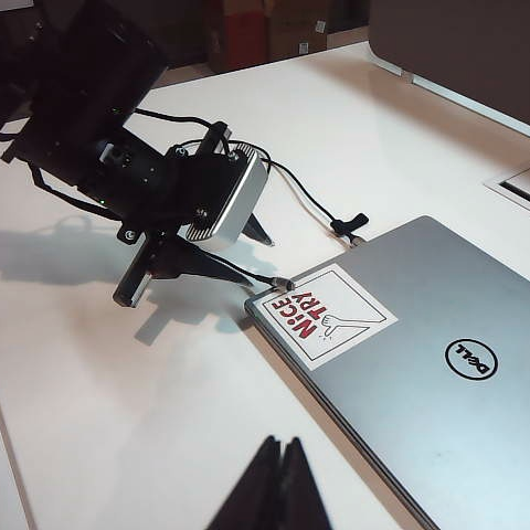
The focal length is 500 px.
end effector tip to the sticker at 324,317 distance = 32.9 centimeters.
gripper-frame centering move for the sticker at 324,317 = Left by 0.4 centimeters / down by 17.9 centimeters.
